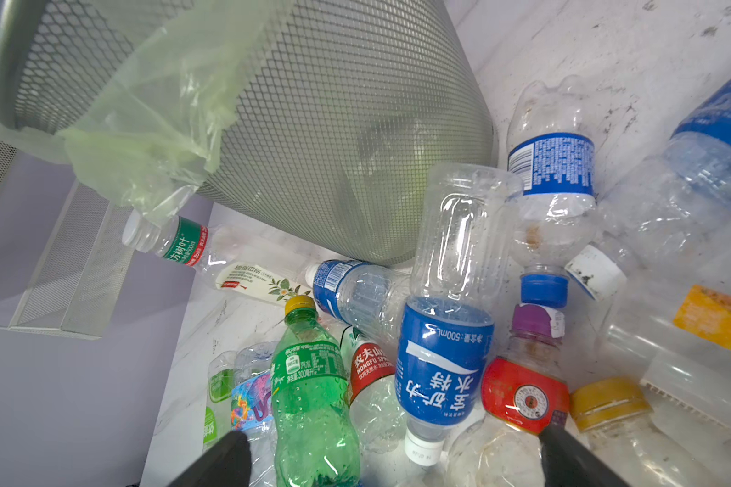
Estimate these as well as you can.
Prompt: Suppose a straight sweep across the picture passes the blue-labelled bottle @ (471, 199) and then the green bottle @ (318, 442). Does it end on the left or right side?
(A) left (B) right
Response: A

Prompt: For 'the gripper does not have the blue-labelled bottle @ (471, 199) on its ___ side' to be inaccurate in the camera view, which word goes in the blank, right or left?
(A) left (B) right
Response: B

